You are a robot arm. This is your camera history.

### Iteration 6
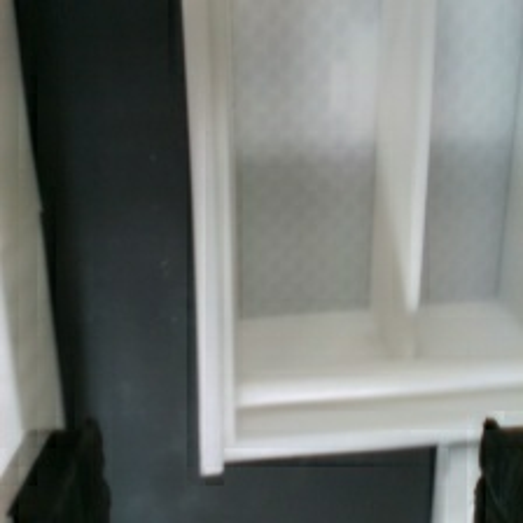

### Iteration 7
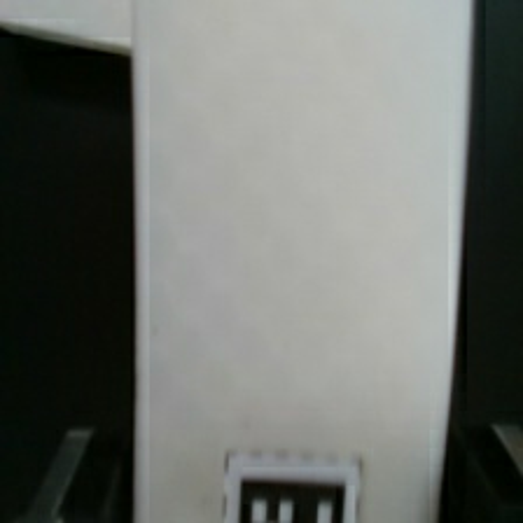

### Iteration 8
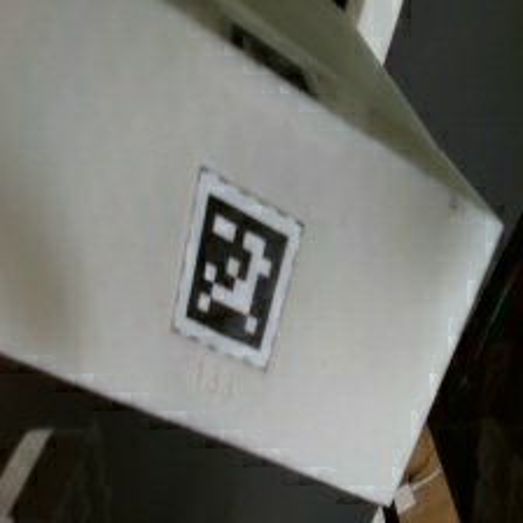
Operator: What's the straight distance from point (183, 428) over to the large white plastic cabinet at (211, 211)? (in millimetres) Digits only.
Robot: 268
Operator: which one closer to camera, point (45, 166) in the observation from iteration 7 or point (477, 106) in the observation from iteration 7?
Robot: point (45, 166) in the observation from iteration 7
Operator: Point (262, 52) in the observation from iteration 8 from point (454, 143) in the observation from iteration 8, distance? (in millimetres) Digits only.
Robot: 223
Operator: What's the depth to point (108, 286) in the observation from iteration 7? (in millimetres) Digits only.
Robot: 221
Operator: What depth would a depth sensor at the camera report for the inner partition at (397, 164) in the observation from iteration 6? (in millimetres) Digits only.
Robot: 165
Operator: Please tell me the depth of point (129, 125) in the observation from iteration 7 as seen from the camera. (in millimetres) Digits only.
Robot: 214
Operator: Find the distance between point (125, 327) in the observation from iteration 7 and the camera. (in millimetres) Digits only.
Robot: 226
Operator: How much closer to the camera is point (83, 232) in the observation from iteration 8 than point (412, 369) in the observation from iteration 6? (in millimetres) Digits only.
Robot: 46
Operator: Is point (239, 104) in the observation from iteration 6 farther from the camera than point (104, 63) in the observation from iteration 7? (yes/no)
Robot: no
